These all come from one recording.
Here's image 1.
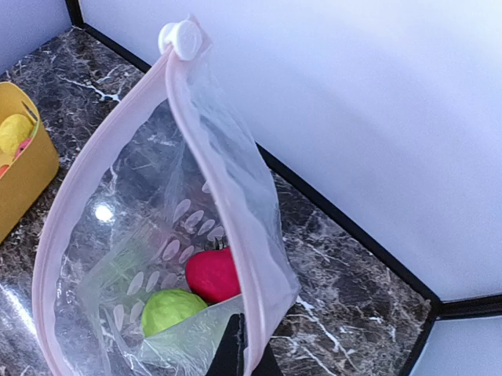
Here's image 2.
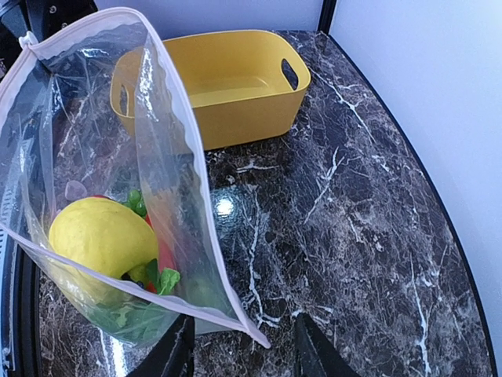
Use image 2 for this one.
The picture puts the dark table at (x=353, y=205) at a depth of 408 millimetres.
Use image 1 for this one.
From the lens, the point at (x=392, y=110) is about 274 millimetres away.
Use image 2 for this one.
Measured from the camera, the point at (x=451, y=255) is 363 millimetres away.
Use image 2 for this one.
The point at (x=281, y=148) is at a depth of 459 millimetres.
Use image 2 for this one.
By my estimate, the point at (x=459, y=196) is 390 millimetres from the camera.
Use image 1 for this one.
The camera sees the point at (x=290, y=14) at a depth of 269 millimetres.
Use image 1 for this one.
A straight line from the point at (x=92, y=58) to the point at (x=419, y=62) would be 628 millimetres long.
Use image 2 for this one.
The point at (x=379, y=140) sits 483 millimetres from the camera.
